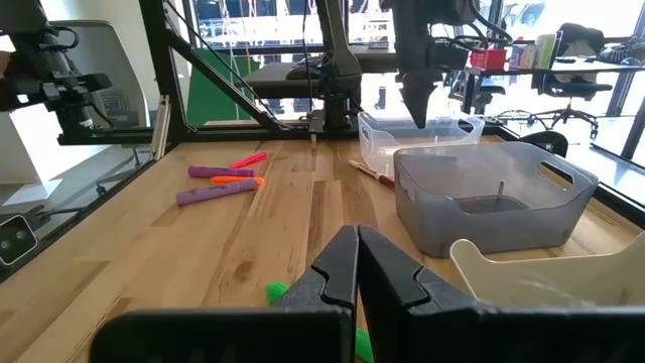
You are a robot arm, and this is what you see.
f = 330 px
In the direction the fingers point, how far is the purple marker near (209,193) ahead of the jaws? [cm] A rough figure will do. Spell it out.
Thirty-six centimetres.
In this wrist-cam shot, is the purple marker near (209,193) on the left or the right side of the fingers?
Left.
